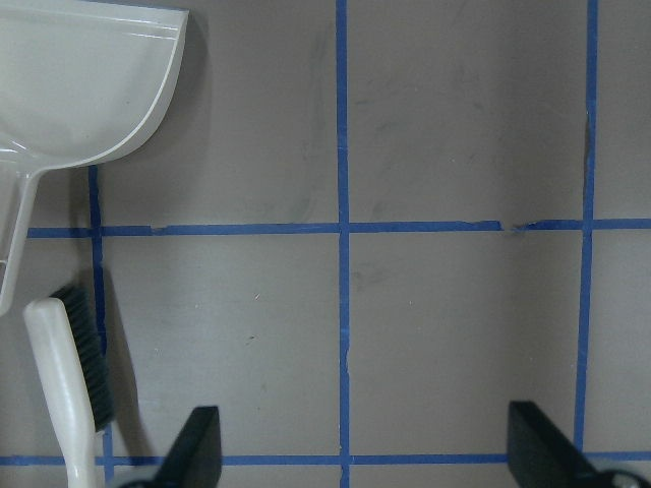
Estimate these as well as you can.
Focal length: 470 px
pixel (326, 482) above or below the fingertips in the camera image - Below
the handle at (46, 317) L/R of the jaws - Left
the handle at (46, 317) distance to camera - 41 cm
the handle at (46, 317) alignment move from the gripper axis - Left 26 cm; down 3 cm
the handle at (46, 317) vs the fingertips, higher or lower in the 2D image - Higher
